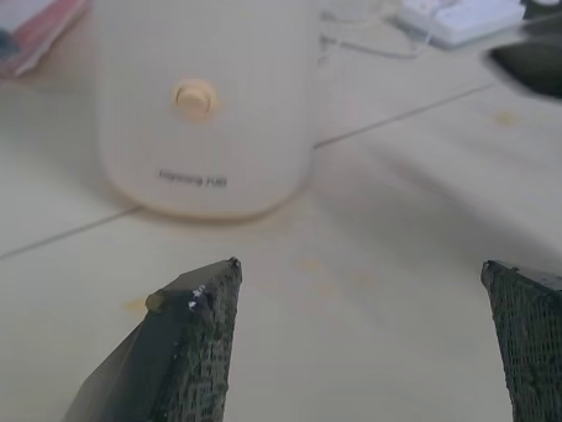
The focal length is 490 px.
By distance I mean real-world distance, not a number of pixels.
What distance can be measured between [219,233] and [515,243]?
19.7 centimetres

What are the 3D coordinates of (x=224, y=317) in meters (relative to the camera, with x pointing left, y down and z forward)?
(0.011, 0.020, 0.091)

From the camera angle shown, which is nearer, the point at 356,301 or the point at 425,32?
the point at 356,301

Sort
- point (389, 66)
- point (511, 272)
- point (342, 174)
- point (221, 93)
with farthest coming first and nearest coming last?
point (389, 66) → point (342, 174) → point (221, 93) → point (511, 272)

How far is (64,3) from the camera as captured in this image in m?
0.43

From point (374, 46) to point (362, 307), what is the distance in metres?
0.36

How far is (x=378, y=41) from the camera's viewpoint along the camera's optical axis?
546mm

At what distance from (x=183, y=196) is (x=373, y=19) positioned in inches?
16.32

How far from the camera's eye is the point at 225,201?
28.6 cm

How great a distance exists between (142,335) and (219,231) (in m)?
0.23

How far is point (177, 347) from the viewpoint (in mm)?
67

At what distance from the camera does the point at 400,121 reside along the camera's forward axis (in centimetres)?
42.1

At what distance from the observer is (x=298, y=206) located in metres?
0.33

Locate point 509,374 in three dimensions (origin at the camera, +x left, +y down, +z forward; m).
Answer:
(-0.043, 0.031, 0.087)

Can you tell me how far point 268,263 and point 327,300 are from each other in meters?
0.04

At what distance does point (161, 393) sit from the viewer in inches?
2.37

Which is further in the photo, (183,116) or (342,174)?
(342,174)

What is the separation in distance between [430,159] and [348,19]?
26.3 centimetres

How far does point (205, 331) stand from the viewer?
77 mm

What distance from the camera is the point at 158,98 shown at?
0.25 metres

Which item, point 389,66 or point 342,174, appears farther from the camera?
point 389,66

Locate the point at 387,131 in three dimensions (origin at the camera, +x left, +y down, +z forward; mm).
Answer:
(-89, -66, 406)

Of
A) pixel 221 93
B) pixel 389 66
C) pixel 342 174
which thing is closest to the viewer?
pixel 221 93
